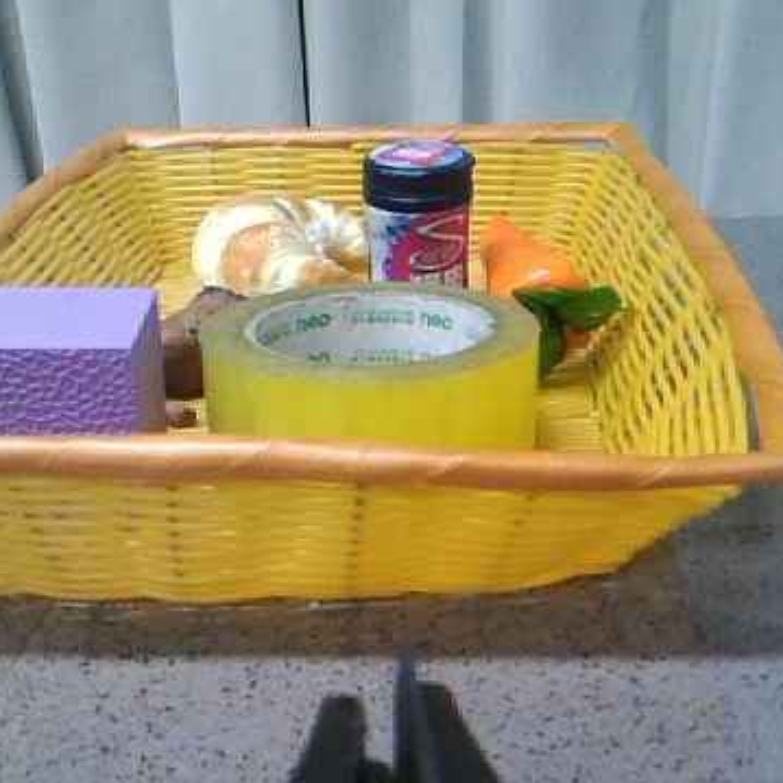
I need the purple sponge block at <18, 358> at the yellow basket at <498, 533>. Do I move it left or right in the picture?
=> right
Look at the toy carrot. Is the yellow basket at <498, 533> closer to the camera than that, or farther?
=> closer
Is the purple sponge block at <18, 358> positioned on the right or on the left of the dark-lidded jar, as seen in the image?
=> left
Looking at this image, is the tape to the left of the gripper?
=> yes
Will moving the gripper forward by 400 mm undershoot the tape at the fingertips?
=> no
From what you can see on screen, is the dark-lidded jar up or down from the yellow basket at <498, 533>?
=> up
